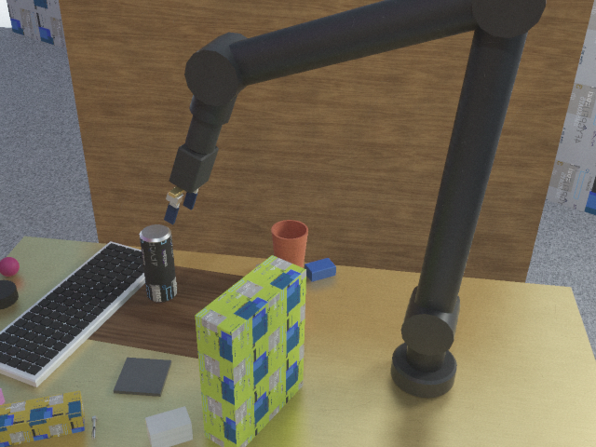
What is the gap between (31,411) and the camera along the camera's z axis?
0.932 m

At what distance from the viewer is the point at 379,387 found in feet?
3.391

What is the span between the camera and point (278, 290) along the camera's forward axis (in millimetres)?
877

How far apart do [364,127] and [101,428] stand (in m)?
0.857

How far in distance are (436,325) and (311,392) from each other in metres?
0.219

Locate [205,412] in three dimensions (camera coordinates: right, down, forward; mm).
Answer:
(-125, 255, 919)

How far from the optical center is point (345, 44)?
2.631ft

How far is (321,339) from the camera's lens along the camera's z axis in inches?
44.23

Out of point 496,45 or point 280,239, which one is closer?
point 496,45

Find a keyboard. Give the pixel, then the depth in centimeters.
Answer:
[70, 314], 114.0 centimeters

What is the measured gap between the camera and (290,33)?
0.833 metres

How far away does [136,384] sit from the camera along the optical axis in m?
1.023

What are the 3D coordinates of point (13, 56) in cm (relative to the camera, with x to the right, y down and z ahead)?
(-215.1, -126.4, 514.1)

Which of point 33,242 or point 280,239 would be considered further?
point 33,242

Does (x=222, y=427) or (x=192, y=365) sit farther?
(x=192, y=365)

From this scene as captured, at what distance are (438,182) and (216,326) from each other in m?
0.875

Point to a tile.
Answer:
(142,376)

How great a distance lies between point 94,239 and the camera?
120.22 inches

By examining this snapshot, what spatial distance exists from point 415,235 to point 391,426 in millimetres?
732
